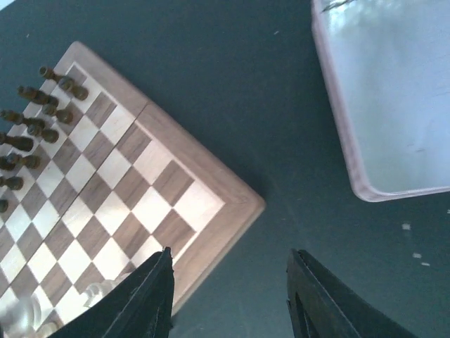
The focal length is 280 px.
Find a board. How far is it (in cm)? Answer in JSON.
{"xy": [125, 186], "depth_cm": 25.4}
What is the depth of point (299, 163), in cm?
23.0
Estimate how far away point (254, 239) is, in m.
0.232
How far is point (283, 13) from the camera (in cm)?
25.9
